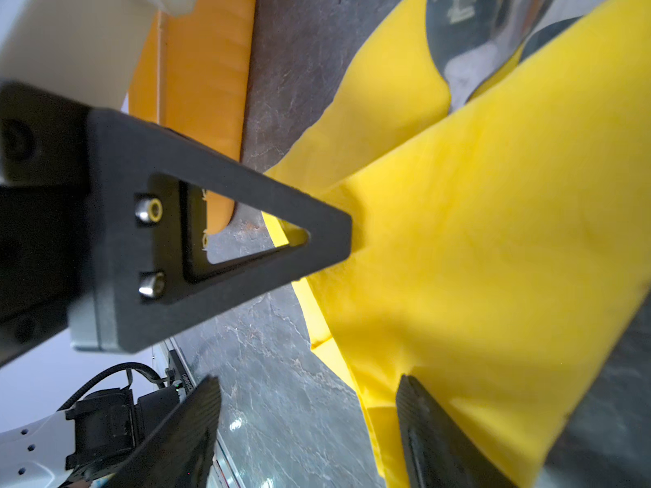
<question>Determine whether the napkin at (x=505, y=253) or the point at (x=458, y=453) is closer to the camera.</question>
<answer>the point at (x=458, y=453)</answer>
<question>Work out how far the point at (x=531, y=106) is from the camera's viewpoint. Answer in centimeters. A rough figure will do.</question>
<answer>8 centimeters</answer>
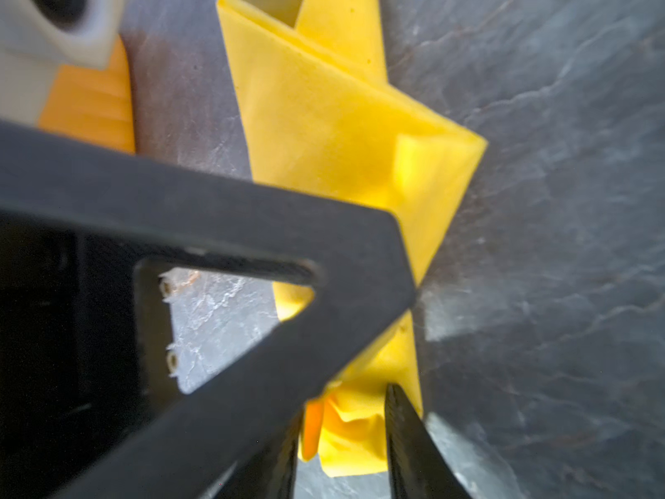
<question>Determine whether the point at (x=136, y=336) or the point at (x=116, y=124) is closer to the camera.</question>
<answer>the point at (x=136, y=336)</answer>
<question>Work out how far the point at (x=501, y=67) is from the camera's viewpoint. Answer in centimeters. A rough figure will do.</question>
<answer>7 centimeters</answer>
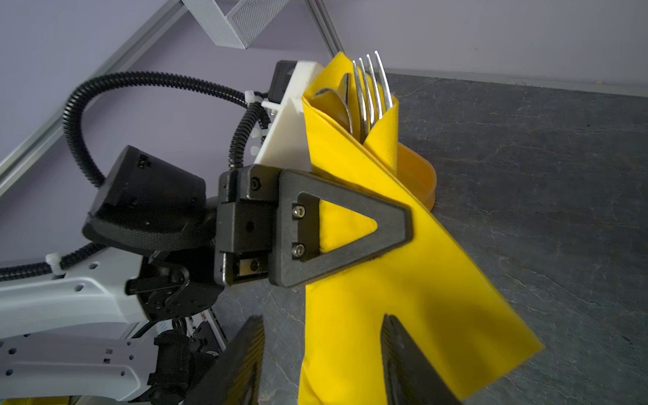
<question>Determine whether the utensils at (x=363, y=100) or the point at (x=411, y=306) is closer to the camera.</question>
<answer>the point at (x=411, y=306)</answer>
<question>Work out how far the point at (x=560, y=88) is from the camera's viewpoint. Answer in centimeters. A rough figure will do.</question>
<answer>43 centimeters</answer>
